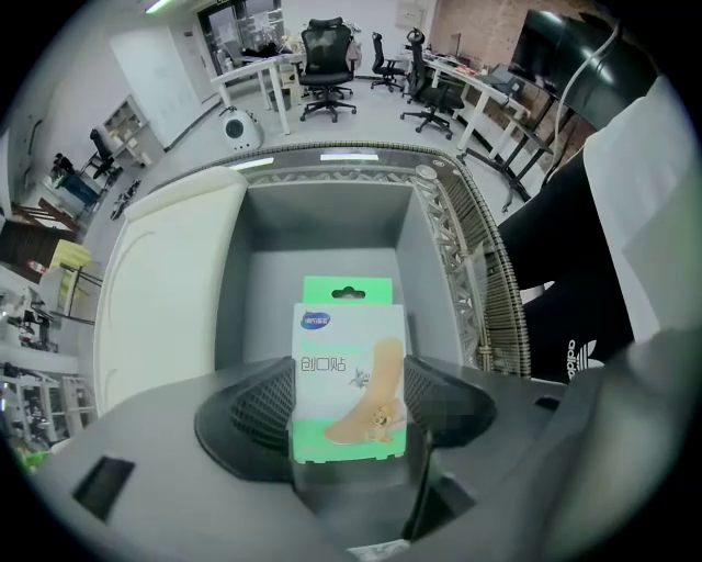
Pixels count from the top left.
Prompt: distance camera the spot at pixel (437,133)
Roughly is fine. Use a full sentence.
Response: The spot at pixel (437,133) sits 148 cm from the camera.

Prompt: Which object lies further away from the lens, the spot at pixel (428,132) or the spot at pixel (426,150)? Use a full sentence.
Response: Between the spot at pixel (428,132) and the spot at pixel (426,150), the more distant from the lens is the spot at pixel (428,132).

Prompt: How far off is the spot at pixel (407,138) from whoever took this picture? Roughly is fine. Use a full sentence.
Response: The distance from the camera to the spot at pixel (407,138) comes out to 138 cm.

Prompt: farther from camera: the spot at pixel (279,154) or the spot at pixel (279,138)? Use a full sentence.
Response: Of the spot at pixel (279,154) and the spot at pixel (279,138), the more remote from the camera is the spot at pixel (279,138).

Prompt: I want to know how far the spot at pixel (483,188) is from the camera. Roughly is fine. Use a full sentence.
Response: In camera coordinates, the spot at pixel (483,188) has a depth of 119 cm.

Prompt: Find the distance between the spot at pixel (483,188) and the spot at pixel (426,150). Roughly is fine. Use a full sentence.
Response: The distance separating the spot at pixel (483,188) and the spot at pixel (426,150) is roughly 160 cm.

